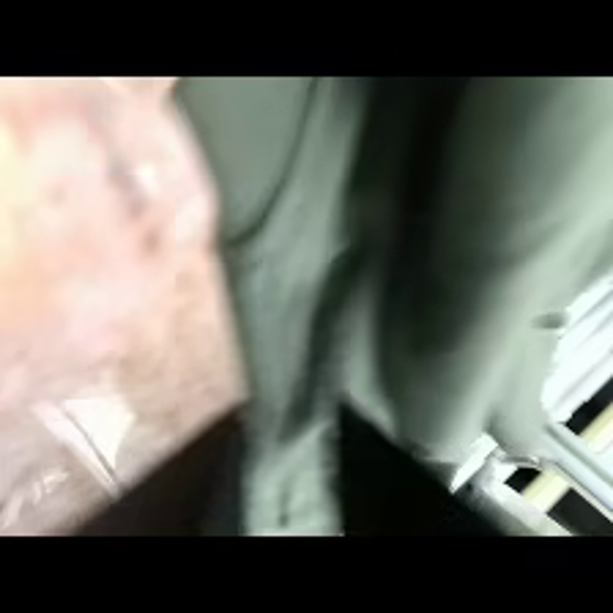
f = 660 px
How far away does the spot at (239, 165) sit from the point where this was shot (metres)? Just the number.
0.167
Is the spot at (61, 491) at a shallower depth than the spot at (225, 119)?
nope
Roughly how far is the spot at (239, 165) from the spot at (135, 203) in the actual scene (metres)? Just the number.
0.028
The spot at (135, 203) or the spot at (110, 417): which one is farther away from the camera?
spot at (110, 417)
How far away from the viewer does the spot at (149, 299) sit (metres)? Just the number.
0.195
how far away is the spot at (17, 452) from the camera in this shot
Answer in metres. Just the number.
0.202
